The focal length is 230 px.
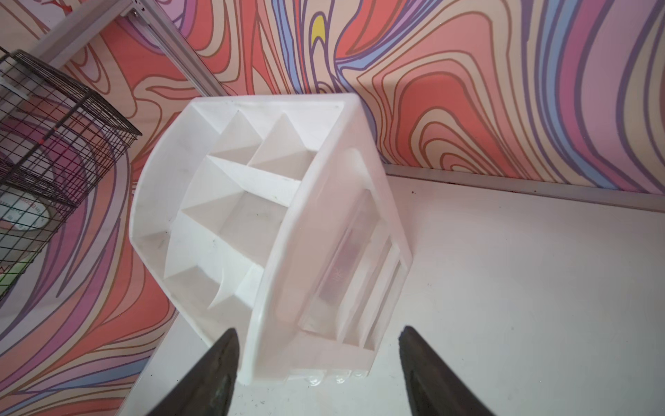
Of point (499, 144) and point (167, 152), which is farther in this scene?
point (499, 144)

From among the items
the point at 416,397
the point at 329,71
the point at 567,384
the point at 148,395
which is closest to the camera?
the point at 416,397

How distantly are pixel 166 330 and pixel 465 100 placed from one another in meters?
0.673

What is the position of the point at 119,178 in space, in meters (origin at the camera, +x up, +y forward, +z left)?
(0.052, 0.435, 0.377)

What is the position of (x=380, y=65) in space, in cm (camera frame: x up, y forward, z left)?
(18.6, 32.6, -8.3)

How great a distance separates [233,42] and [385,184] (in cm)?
38.7

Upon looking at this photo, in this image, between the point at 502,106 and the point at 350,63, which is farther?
the point at 350,63

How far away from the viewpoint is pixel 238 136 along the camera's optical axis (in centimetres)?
23.8

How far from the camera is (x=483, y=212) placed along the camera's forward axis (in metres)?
0.333

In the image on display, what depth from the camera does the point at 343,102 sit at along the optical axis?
14.7 centimetres

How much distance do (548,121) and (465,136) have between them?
0.089 m

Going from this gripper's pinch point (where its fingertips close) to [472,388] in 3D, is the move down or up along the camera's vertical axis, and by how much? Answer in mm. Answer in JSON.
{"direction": "down", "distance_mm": 132}

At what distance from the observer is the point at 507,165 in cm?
35.1

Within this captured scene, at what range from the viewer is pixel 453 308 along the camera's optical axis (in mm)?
294

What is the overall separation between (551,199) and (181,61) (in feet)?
2.158

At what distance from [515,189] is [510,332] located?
0.188m

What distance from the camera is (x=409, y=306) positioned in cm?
31.5

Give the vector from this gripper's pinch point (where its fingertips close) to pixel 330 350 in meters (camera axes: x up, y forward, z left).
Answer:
(-0.059, 0.097, -0.008)

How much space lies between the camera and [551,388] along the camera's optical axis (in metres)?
0.229

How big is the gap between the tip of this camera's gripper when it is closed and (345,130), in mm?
104

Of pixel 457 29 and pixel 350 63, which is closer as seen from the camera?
pixel 457 29

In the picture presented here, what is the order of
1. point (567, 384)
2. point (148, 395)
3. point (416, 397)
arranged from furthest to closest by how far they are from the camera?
point (148, 395), point (567, 384), point (416, 397)

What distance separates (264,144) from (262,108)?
0.039m

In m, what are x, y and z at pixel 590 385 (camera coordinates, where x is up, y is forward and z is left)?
(-0.156, 0.220, -0.254)

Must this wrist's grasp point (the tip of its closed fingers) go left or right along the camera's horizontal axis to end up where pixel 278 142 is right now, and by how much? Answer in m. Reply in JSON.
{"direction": "left", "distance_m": 0.037}

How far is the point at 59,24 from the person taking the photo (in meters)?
0.338

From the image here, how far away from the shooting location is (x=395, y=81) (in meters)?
0.335
